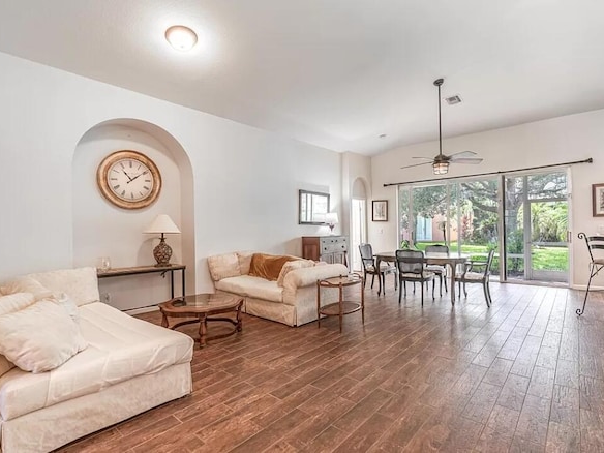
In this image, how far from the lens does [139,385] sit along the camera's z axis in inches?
81.6

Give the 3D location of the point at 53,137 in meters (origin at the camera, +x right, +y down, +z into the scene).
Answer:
(-2.82, -1.01, 3.55)

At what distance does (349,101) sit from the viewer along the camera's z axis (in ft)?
17.2

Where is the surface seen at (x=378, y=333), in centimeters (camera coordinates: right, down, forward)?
(87, 123, 363)

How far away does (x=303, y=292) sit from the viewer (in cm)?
396

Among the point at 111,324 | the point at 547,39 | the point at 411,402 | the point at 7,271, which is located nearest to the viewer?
the point at 411,402

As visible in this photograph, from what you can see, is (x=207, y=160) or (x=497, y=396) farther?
(x=207, y=160)

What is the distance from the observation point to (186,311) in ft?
10.2

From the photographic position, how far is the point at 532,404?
2168mm

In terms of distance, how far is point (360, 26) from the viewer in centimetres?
339

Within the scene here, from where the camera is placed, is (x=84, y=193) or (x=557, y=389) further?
(x=84, y=193)

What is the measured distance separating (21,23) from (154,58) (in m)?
1.16

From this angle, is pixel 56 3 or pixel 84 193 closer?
pixel 56 3

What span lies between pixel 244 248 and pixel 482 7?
178 inches

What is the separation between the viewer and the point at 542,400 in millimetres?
2218

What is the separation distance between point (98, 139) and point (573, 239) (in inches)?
322

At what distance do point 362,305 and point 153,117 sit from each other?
3.82 m

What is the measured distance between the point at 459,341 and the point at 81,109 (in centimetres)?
505

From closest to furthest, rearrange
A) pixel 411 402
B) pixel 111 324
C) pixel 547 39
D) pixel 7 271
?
pixel 411 402, pixel 111 324, pixel 7 271, pixel 547 39

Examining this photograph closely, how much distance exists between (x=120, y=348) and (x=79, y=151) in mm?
3136

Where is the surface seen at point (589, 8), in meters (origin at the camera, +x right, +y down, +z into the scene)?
(3.04, -2.31, 3.38)

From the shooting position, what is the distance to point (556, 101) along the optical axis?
549 centimetres

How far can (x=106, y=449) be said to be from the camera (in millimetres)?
1763
